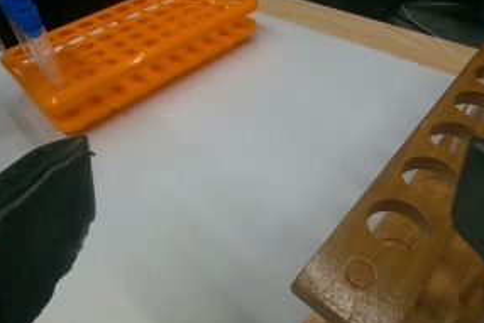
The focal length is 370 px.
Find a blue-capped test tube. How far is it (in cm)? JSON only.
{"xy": [24, 14], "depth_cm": 25.5}
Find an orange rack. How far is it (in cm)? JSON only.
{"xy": [126, 49], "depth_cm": 33.9}
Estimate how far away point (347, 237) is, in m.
0.14
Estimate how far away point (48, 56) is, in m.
0.28
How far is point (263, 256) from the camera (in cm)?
22.7
